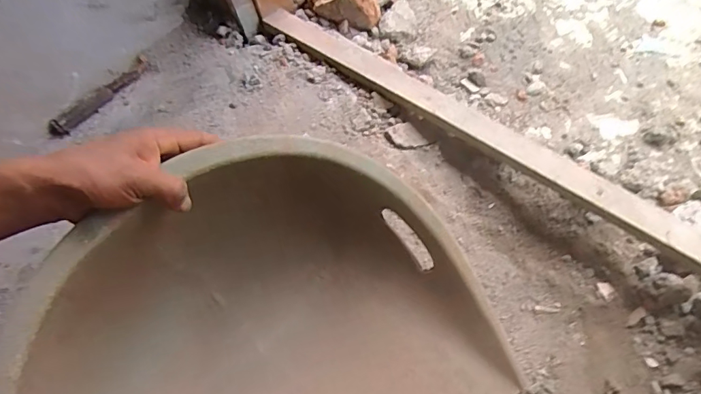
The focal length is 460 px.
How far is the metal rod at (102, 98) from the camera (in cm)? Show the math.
Opposite edges: (49, 133), (148, 61)
Real span: about 18.2 cm
Span in pixels = sqrt((148 - 49)^2 + (133 - 61)^2) = 122 px
Depth = focal length * real span / span in pixels = 460 * 18.2 / 122 = 68.6 cm
